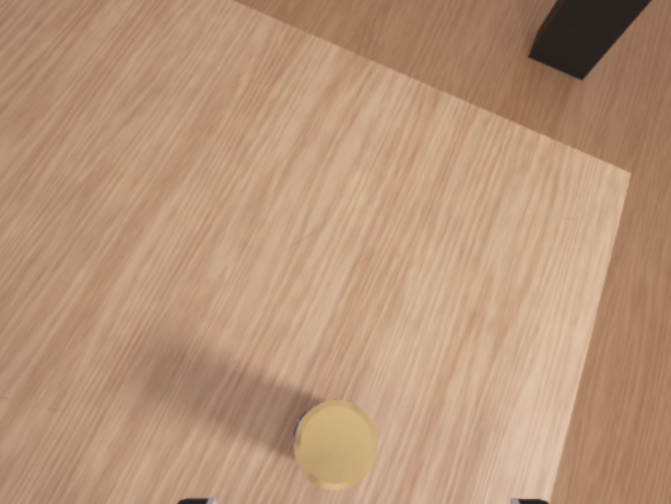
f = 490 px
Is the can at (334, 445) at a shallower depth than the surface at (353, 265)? Yes
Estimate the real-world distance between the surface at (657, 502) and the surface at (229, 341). 123.2 centimetres
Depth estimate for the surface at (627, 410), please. 121.7 centimetres
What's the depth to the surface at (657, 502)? 115.5 centimetres
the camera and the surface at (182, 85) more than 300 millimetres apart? Yes
